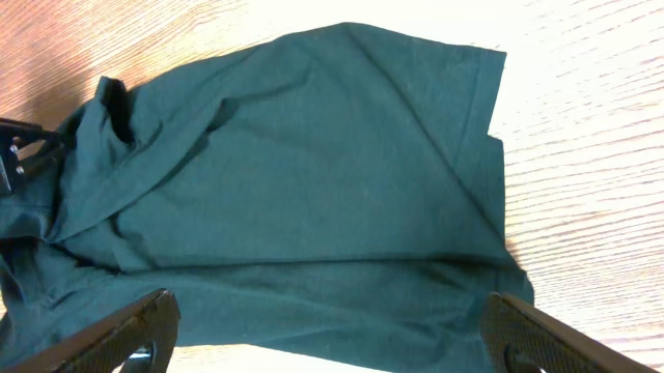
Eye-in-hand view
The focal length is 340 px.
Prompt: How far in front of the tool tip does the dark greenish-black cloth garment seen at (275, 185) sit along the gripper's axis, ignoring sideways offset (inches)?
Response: 9.0 inches forward.

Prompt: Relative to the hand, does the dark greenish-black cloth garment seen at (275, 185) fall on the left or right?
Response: My answer: left.

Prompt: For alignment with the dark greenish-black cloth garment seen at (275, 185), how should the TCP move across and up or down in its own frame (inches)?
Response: It's 2.1 inches left and 2.6 inches down in the gripper's frame.

